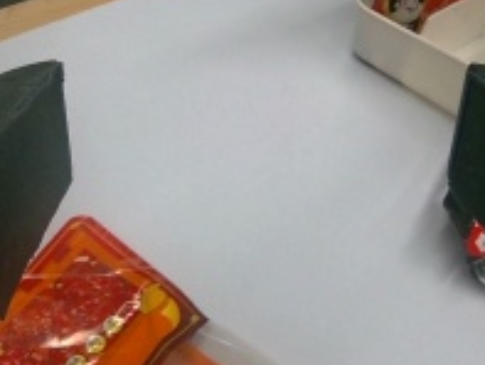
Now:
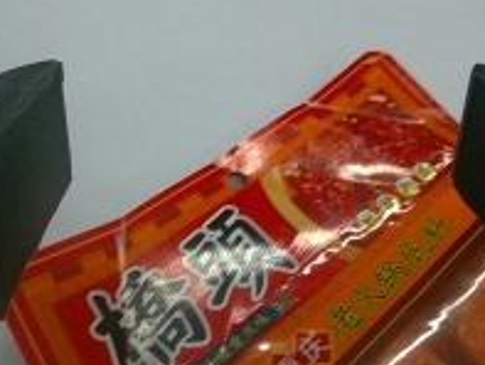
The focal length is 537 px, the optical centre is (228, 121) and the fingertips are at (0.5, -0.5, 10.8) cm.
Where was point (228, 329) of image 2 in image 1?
out of view
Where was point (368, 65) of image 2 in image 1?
[72, 230]
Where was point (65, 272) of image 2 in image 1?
out of view
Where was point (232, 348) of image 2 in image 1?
out of view
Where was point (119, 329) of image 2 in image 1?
out of view
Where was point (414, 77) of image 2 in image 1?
[113, 233]
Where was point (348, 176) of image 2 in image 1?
[45, 344]
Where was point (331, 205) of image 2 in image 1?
out of view
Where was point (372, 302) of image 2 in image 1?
out of view
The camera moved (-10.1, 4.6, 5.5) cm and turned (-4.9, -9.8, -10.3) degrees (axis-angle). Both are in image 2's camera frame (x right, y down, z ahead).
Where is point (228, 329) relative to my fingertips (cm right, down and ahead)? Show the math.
In image 1: out of view, so can't triangulate
Estimated depth ≈ 16.1 cm
Right of the camera = (x − centre x) × depth ÷ focal length = (228 − 228) × 16.1 ÷ 537 = 0.0 cm
Down from the camera = (y − centre y) × depth ÷ focal length = (329 − 121) × 16.1 ÷ 537 = 6.2 cm
Offset = (right, down, depth) − fingertips = (0.0, 6.2, 16.1) − (0.5, -0.5, 10.8) = (-0.5, 6.7, 5.3) cm
Between the fingers? no
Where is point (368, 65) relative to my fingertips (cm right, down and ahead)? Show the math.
In image 1: (72, 230)
Lens distortion: small
Corrected for the turn = (72, 230) rotated by (4.9, 9.8, 10.3) degrees = (157, 160)
Shift in x = 157 − 368 = -211 px
Pixels from centre = 157 − 228 = -71 px
Depth = (focal length × move right − pixels from centre × move ahead) ÷ shift = (537 × (-10.1) − (-71) × 5.5) ÷ (-211) = (-5423.7 − (-390.5)) ÷ (-211) = -5033.2 ÷ (-211) = 23.9 cm
Right of the camera = (x − centre x) × depth ÷ focal length = (368 − 228) × 23.9 ÷ 537 = 6.2 cm
Down from the camera = (y − centre y) × depth ÷ focal length = (65 − 121) × 23.9 ÷ 537 = -2.5 cm
Offset = (right, down, depth) − fingertips = (6.2, -2.5, 23.9) − (0.5, -0.5, 10.8) = (5.7, -2.0, 13.1) cm
Between the fingers? no
